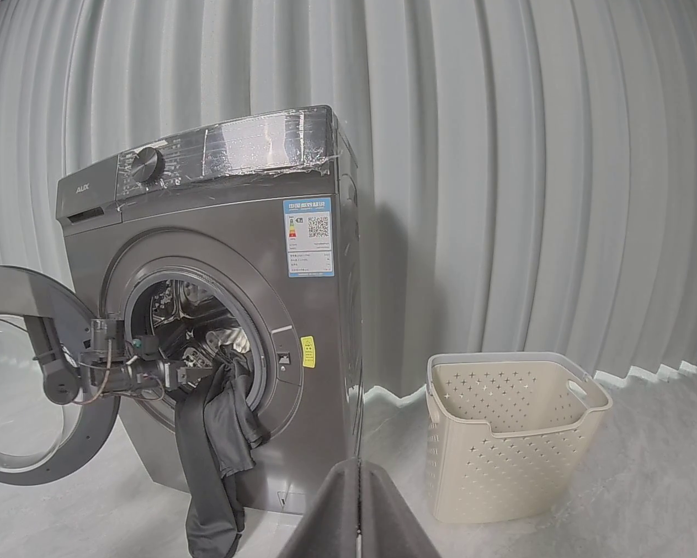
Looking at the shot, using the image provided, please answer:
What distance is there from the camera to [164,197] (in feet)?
1.344

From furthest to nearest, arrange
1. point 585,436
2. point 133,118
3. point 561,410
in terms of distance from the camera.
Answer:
point 133,118
point 561,410
point 585,436

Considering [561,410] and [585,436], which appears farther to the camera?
[561,410]

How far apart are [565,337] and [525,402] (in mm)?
487

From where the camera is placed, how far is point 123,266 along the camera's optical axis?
464 millimetres

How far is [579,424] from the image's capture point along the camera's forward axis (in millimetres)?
417

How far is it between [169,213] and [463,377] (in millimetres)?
741

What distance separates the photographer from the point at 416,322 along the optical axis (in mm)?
1000

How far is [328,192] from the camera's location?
1.272 feet

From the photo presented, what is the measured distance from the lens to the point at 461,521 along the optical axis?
514 mm

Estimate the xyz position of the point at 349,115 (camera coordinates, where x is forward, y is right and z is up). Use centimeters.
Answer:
(84.3, 0.1, 51.4)

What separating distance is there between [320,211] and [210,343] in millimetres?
657

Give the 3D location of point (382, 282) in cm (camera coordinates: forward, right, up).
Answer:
(99.8, 12.0, -1.1)

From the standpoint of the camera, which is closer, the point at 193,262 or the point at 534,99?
the point at 193,262

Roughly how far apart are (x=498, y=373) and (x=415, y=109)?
32.12 inches

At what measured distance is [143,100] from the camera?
870 mm

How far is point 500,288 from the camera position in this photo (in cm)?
95.9

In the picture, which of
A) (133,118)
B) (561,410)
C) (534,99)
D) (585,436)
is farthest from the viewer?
(133,118)

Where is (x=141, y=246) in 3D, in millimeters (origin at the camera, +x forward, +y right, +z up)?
(449, -369, 67)

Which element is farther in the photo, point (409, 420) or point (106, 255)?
point (409, 420)

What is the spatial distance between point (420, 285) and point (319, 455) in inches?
25.68

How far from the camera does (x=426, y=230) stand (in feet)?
3.110

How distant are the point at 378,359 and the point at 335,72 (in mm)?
992
